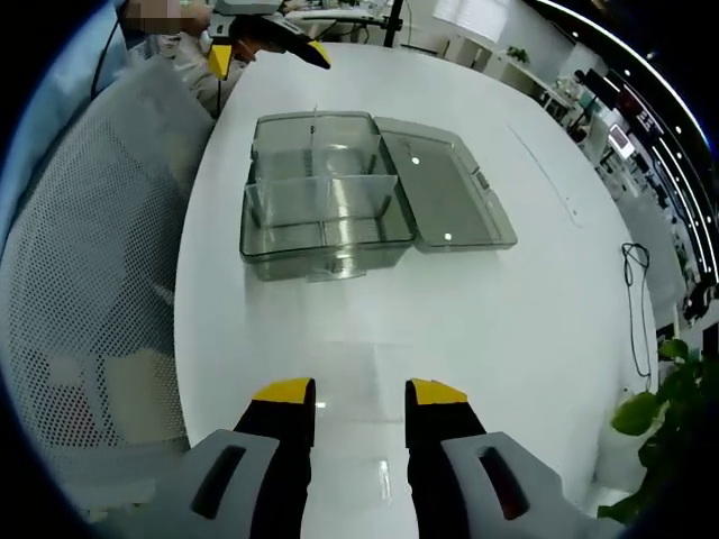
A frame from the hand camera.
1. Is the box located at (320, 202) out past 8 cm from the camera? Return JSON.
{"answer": true}
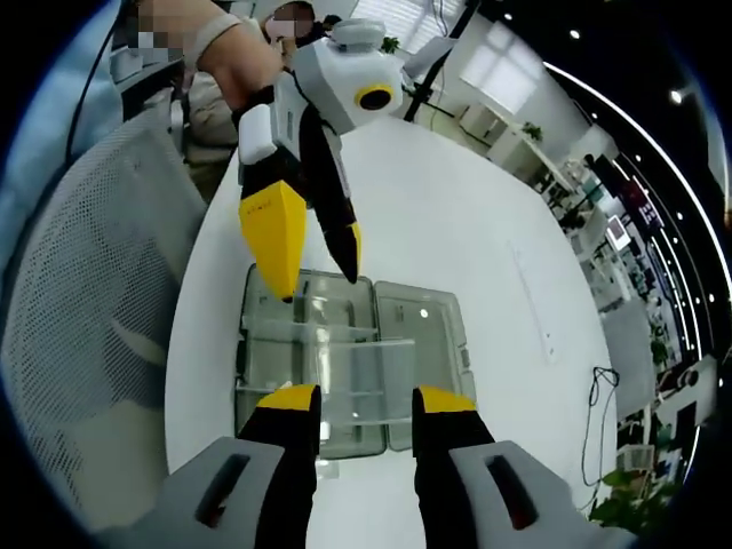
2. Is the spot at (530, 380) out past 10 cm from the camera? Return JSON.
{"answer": true}
